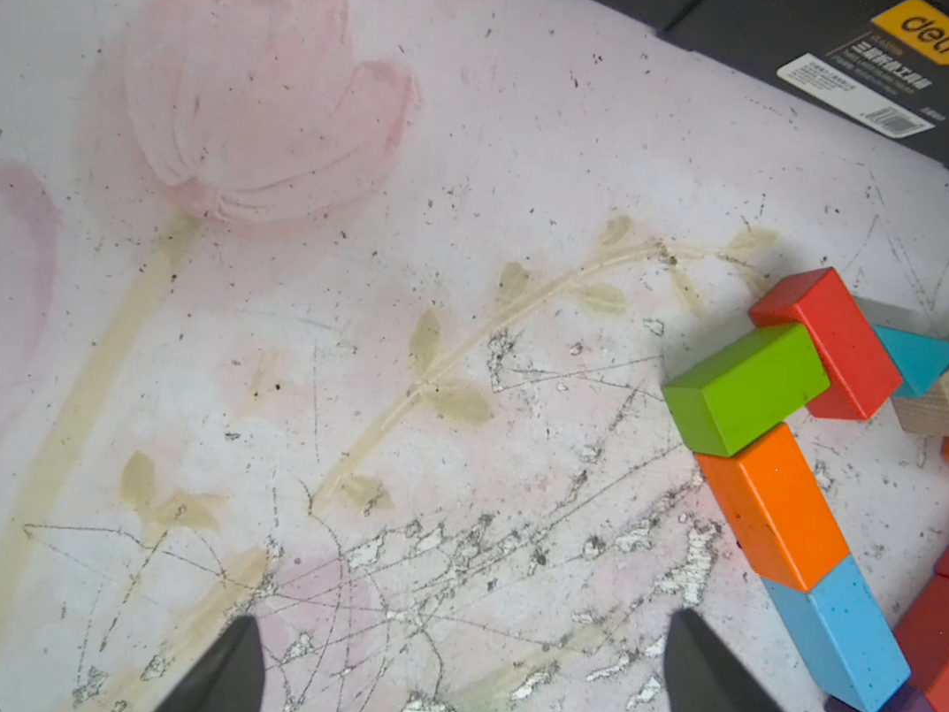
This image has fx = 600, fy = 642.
1. Does the orange brick at 763,485 appear on the left or right relative to the tool tip?
(a) right (b) left
(a) right
2. Does pointing the jaws straight at the light blue brick at 852,654 require an upward or a downward shift in the gripper camera image?
(a) up (b) down
(b) down
3. Are my finger tips less than 100 millimetres off from the green brick at 757,381?
(a) No (b) Yes
(a) No
4. how far till the fingertips are even with the light blue brick at 852,654
(a) 52 millimetres (b) 99 millimetres
(b) 99 millimetres
